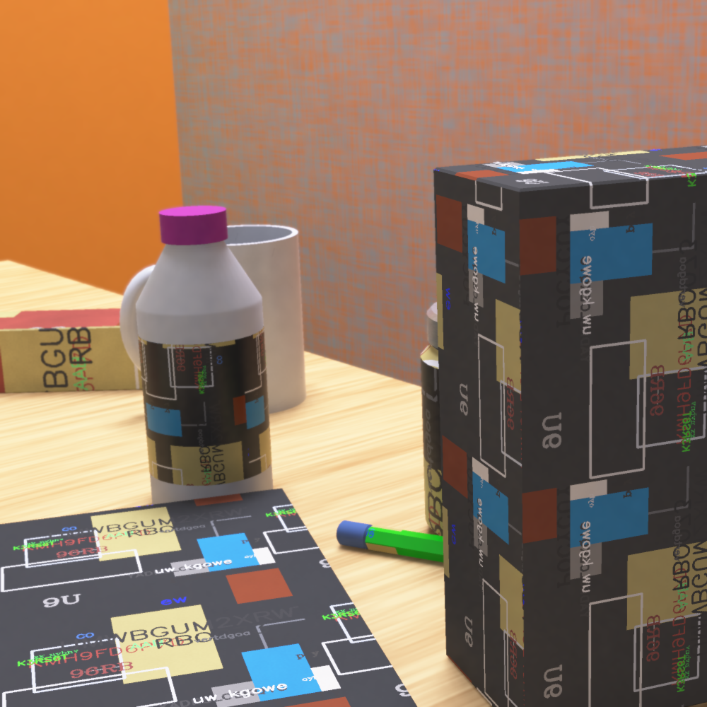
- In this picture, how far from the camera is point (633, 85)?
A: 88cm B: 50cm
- A: 88cm
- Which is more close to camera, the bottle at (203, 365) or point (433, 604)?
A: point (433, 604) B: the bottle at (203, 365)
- A: point (433, 604)
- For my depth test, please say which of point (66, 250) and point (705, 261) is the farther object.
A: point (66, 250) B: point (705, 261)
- A: point (66, 250)
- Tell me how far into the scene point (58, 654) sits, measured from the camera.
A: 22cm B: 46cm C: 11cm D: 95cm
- B: 46cm
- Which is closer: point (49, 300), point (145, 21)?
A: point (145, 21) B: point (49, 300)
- B: point (49, 300)
